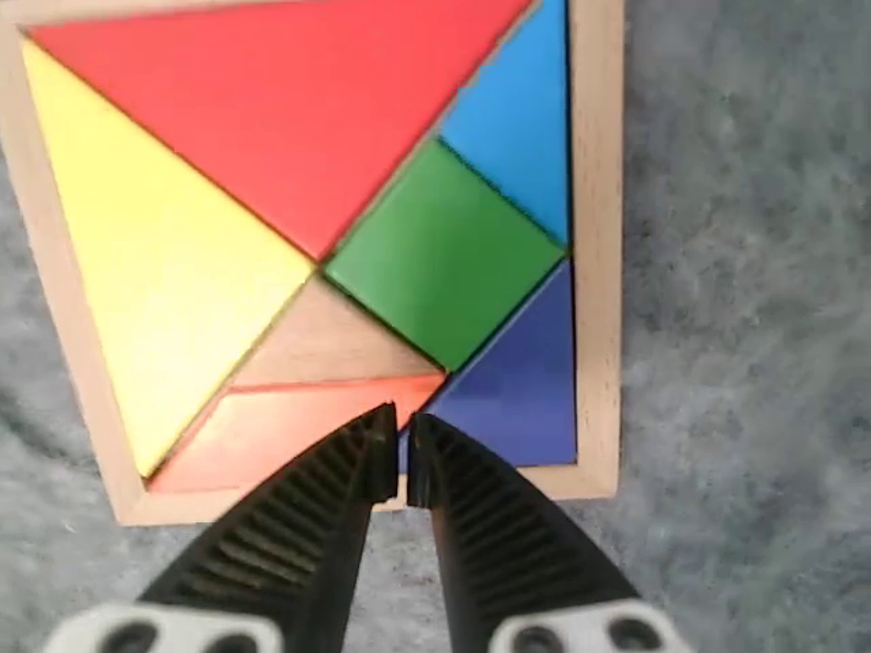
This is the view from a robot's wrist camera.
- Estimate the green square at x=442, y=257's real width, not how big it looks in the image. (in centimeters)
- Around 3.9 cm
